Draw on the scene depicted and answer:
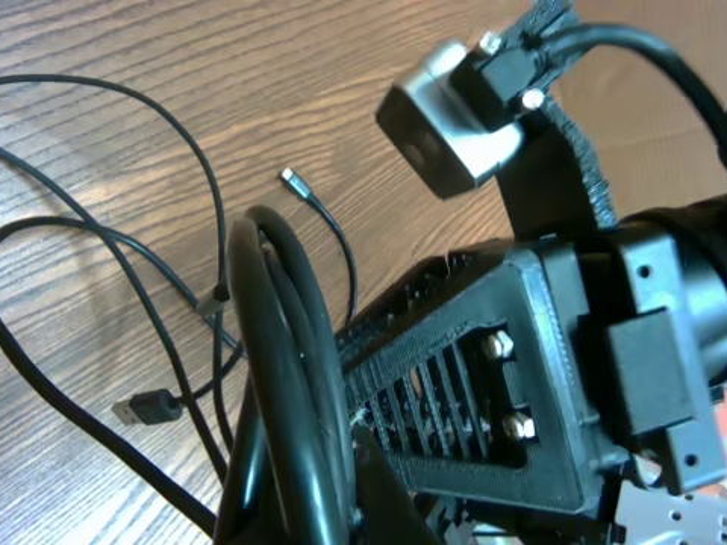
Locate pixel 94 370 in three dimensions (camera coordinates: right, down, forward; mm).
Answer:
(-150, 55, 269)

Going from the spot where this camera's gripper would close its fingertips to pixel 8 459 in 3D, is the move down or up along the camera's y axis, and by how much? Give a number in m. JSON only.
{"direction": "down", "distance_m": 0.060}

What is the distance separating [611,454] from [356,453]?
0.266ft

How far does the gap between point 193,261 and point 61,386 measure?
10.4cm

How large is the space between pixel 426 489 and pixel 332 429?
7.7cm

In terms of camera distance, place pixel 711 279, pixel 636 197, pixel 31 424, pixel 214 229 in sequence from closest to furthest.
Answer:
pixel 711 279, pixel 31 424, pixel 214 229, pixel 636 197

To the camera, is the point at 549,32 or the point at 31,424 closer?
the point at 549,32

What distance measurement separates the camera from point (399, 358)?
0.415 feet

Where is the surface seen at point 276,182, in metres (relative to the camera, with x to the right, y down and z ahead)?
(-0.066, -0.068, 0.368)

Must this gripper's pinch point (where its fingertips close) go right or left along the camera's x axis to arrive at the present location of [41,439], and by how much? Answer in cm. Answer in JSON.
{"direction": "left", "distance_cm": 16.3}

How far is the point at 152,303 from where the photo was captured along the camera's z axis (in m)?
0.29

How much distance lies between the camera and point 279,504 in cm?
6.0

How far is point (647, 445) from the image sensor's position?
12.1 cm

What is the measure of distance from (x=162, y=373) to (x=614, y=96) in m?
0.77

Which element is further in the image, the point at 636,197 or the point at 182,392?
the point at 636,197

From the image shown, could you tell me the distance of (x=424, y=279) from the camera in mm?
174

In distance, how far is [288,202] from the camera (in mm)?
376

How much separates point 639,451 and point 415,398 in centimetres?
5.6

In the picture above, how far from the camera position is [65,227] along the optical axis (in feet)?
0.86

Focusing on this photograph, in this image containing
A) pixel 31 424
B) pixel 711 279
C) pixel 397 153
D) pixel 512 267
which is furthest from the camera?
pixel 397 153

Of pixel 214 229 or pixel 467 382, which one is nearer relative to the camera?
pixel 467 382

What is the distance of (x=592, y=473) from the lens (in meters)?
0.12

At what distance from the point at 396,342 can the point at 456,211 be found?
0.44 meters

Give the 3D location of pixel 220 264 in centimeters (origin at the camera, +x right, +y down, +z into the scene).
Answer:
(-9.7, -0.6, 33.1)

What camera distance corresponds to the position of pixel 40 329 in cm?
25.0

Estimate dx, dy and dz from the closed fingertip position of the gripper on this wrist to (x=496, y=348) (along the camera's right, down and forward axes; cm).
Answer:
(3.7, -1.5, 2.9)

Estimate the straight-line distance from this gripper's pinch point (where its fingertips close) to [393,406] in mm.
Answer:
37
